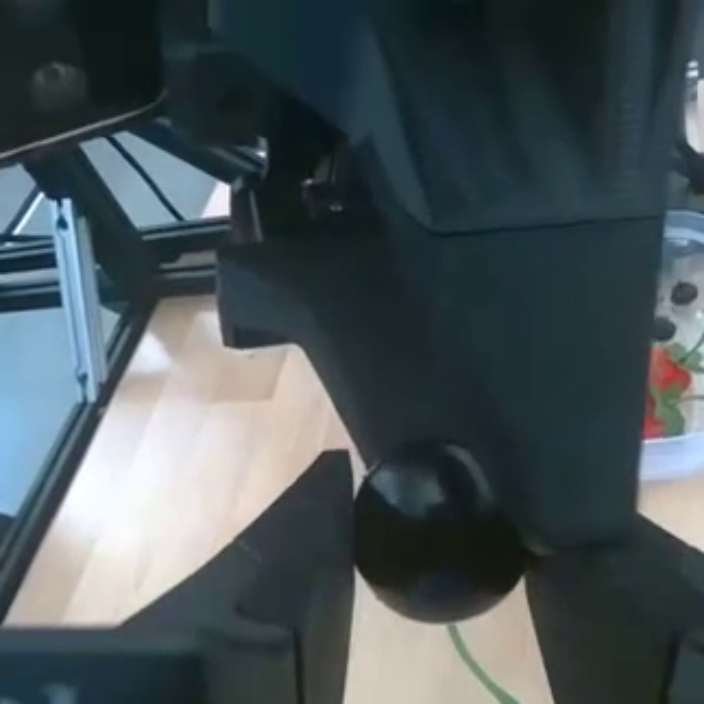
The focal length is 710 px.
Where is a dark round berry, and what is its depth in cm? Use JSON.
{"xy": [437, 532], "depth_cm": 8.7}
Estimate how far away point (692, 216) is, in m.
0.409
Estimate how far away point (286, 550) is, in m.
0.076
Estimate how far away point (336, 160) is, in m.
0.140
